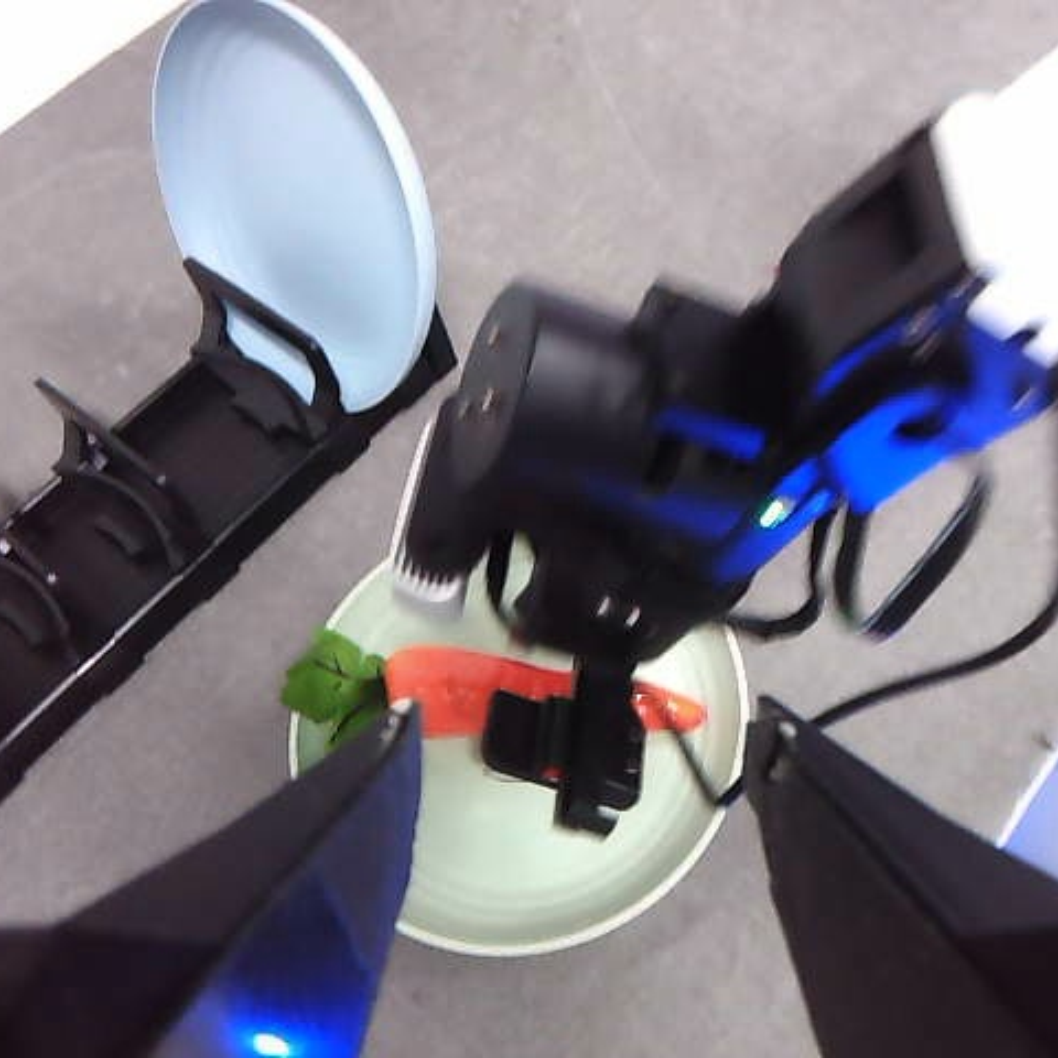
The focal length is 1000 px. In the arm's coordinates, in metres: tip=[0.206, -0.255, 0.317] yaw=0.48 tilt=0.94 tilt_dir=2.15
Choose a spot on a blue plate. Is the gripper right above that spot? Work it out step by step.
Blue plate: at (300, 197)
Spot straight below the gripper: (692, 1032)
Error right in the image ≈ -0.169 m
Error up in the image ≈ 0.368 m
Image right, in the arm's axes = (cos(yaw), sin(yaw)) = (cos(0.48), sin(0.48)) = (0.887, 0.462)
Image up, in the arm's axes = (-sin(yaw), cos(yaw)) = (-0.462, 0.887)
Move = error right × image right + error up × image up = -0.169 × (0.887, 0.462) + 0.368 × (-0.462, 0.887) = (-0.320, 0.248) m
Goal = tip + move = (0.206, -0.255) + (-0.320, 0.248) = (-0.114, -0.007) m
Distance to move = √((-0.320)² + 0.248²) = 0.405 m
Lined up (within 0.02 m)? 0.405 ≥ 0.02, so no
